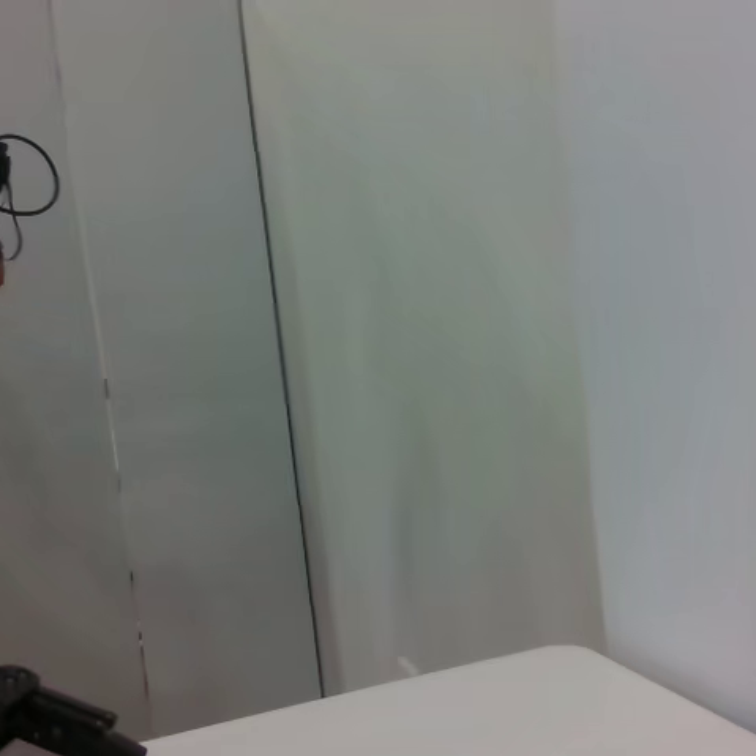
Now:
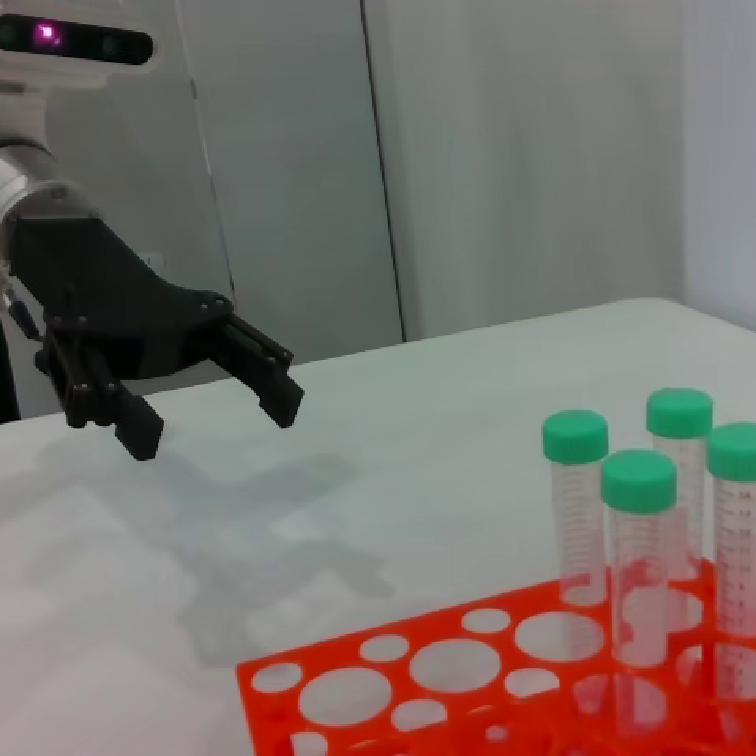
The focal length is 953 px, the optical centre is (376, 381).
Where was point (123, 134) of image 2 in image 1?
[26, 440]
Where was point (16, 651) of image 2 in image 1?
out of view
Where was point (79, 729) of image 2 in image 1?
out of view
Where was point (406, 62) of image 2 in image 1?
[319, 376]
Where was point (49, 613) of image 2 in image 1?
out of view
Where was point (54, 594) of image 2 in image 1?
out of view
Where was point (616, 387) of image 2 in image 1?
out of view
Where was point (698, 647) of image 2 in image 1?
out of view
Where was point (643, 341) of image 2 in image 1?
[568, 705]
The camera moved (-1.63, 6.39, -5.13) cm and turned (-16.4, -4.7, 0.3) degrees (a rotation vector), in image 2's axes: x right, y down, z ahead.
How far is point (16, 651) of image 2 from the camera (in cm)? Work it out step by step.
In image 1: out of view, so can't triangulate
Estimated depth ≈ 46.3 cm
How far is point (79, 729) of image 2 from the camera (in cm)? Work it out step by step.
In image 1: out of view, so can't triangulate
Estimated depth ≈ 40.4 cm
